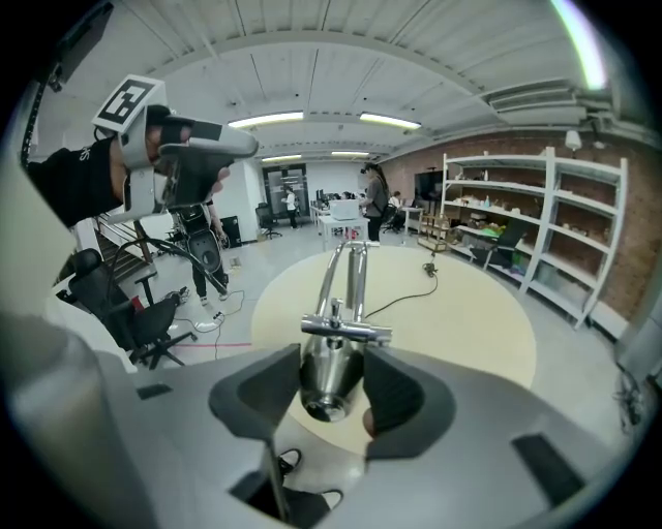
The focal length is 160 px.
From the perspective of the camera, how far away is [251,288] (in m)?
2.054

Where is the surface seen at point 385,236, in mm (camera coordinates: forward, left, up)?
(4088, -1448, 820)

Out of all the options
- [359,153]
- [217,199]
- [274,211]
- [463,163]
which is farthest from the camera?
[274,211]

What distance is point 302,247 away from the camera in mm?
3571

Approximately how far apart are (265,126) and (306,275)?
3692 millimetres

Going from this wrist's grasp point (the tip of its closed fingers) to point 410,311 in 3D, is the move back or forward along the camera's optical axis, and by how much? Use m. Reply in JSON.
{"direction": "forward", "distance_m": 0.315}

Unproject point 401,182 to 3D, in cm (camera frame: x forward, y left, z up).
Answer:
(464.1, -234.9, 283.2)

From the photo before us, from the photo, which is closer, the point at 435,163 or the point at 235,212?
the point at 435,163

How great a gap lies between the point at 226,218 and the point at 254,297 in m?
3.125

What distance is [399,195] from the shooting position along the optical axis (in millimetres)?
4367

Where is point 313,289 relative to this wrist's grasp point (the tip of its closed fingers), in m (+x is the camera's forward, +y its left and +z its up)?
(0.461, 0.060, -0.035)

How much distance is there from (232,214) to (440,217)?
515.4 centimetres

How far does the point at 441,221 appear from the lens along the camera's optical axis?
2737 mm

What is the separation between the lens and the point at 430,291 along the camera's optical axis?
494mm

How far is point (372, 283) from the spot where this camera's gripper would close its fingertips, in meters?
0.493

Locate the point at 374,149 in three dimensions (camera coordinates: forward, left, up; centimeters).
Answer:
(432.5, -140.2, 384.2)

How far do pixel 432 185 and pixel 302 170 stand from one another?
393.5cm

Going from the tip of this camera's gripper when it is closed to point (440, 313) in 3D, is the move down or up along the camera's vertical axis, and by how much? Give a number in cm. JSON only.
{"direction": "down", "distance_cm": 8.8}

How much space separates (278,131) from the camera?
2908 millimetres

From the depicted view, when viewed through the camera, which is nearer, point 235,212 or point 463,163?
point 463,163

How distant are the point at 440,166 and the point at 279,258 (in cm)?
441.3

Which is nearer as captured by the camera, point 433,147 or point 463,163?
point 463,163

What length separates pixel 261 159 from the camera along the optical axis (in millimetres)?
4074

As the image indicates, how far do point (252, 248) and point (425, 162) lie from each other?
17.136 ft

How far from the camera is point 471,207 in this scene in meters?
2.116

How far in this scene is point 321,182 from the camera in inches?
189.02

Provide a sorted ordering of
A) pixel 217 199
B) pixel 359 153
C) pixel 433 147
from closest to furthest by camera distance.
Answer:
pixel 433 147 → pixel 217 199 → pixel 359 153
